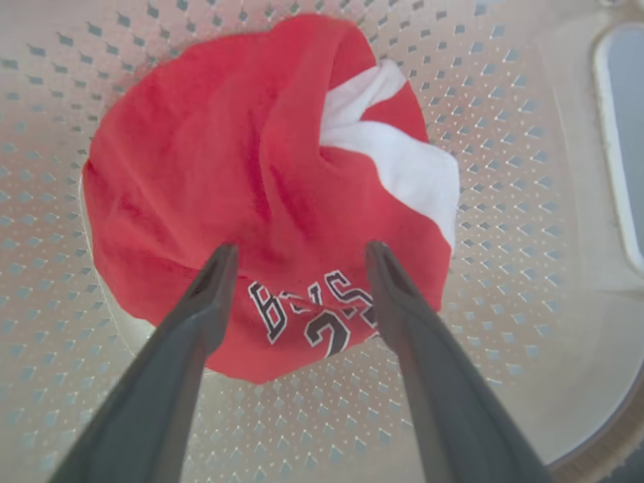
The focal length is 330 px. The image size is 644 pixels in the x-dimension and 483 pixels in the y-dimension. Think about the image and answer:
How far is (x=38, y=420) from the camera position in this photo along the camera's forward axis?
0.146m

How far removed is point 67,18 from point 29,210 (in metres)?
0.099

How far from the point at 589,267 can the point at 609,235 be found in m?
0.018

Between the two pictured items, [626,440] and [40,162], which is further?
[40,162]

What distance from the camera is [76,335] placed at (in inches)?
7.24

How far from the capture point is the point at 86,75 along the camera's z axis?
0.515ft

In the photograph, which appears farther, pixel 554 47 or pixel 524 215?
pixel 524 215

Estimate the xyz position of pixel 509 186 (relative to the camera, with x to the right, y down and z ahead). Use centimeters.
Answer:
(11.1, -3.3, 20.0)

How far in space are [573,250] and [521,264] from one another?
0.031 meters

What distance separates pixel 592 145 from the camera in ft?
0.499

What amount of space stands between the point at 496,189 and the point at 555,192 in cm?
3.6

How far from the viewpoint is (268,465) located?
161 millimetres

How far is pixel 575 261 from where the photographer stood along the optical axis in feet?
0.560

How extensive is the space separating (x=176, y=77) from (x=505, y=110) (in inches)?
6.96

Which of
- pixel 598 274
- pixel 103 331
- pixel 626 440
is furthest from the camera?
pixel 103 331

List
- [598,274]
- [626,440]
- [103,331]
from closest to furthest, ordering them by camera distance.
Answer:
[626,440] < [598,274] < [103,331]

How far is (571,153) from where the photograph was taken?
16.3 cm

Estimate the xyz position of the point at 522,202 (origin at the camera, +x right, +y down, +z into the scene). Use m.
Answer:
(0.116, -0.022, 0.195)

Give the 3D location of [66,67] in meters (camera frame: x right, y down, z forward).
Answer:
(-0.121, -0.083, 0.147)

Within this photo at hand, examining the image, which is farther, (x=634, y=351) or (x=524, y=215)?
(x=524, y=215)

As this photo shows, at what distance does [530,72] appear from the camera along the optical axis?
0.165m

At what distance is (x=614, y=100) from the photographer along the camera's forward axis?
5.58 inches

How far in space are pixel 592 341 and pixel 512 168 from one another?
0.099 m
